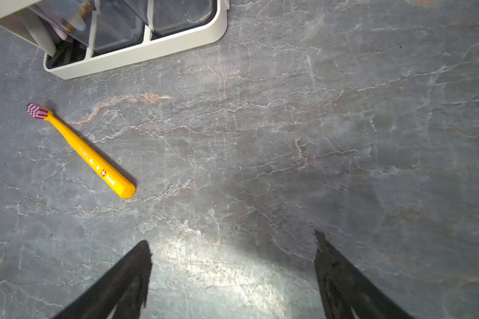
Operator: If the end effector travels 60 mm straight along where it's pointed, does it stop short of the yellow toothbrush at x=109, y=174?
Robot: yes
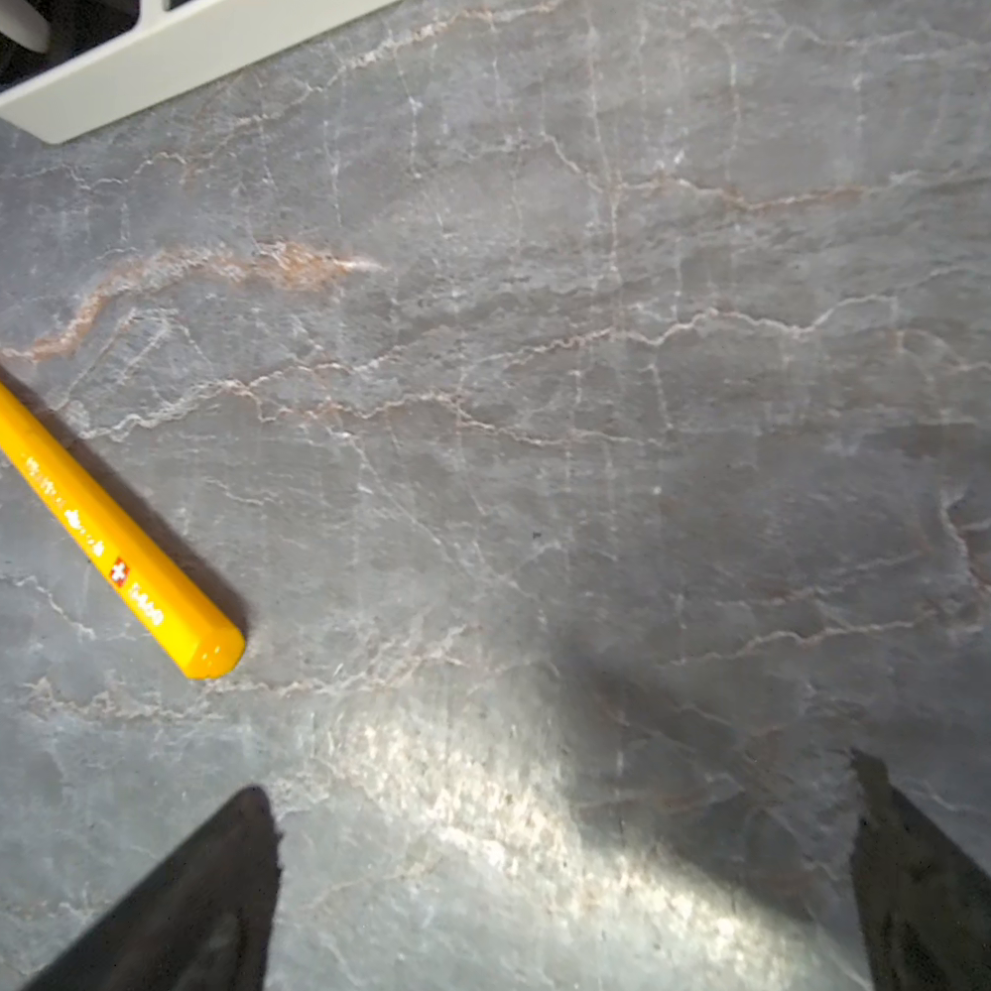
Operator: If the end effector travels 30 mm straight along where it's pointed, does it stop short of the yellow toothbrush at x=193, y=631?
Robot: yes
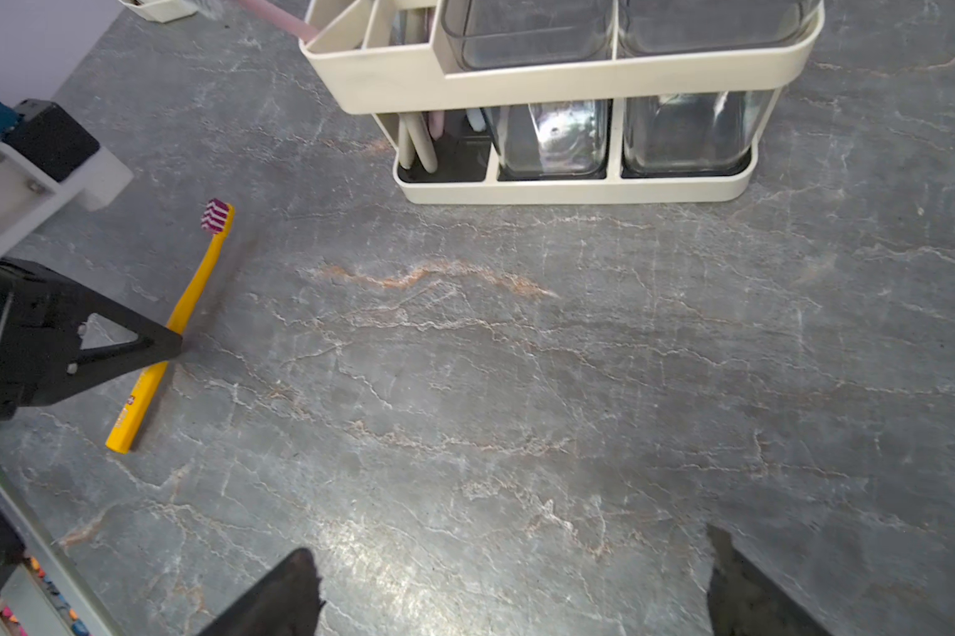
Operator: If the end effector travels 120 mm straight along where it's pointed, does it stop short of the yellow toothbrush?
Robot: yes
